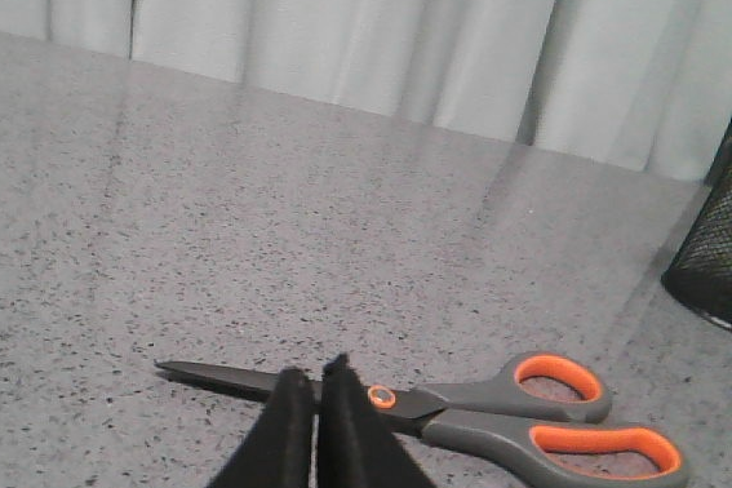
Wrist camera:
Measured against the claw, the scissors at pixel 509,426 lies right.
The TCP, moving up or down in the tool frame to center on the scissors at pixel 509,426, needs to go 7.6 cm down.
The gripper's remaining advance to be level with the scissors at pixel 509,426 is 9.6 cm.
